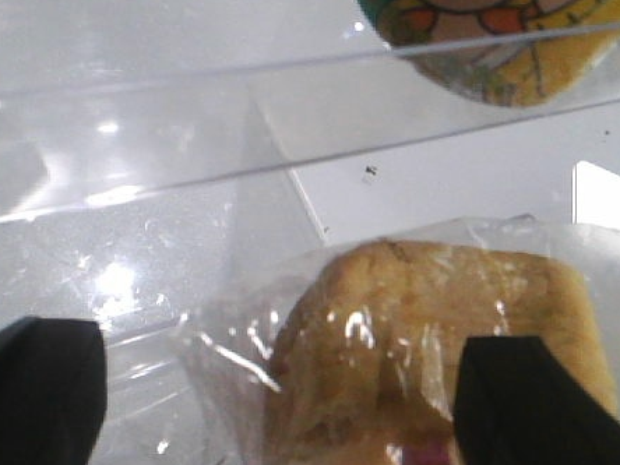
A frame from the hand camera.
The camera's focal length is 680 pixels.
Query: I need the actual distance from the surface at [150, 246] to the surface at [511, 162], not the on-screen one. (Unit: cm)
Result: 25.0 centimetres
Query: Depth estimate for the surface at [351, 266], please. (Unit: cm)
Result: 17.0 centimetres
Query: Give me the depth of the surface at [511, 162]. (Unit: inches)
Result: 17.9 inches
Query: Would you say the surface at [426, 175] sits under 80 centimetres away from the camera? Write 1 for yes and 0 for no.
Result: 1
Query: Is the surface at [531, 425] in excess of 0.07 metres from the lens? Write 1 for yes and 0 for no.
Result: 1
